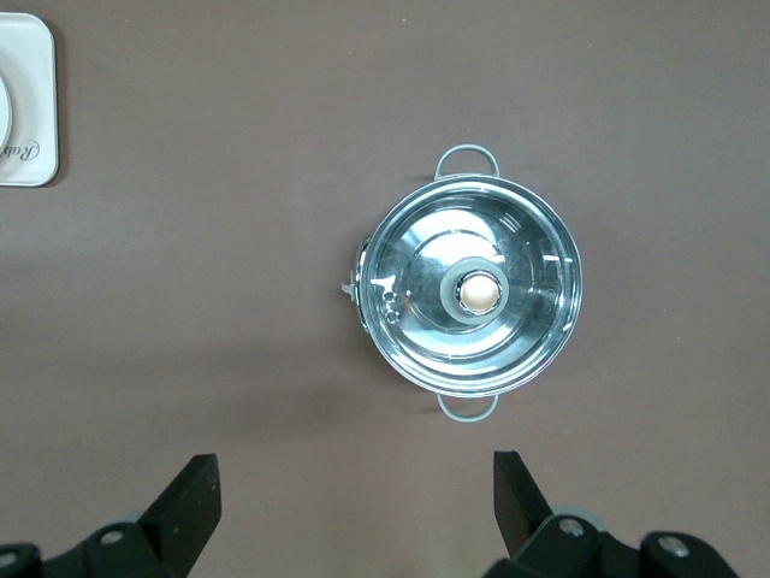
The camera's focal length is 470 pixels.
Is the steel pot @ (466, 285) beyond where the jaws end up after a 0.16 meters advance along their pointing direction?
yes
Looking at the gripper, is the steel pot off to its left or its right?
right
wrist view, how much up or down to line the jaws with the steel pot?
up 0.030 meters
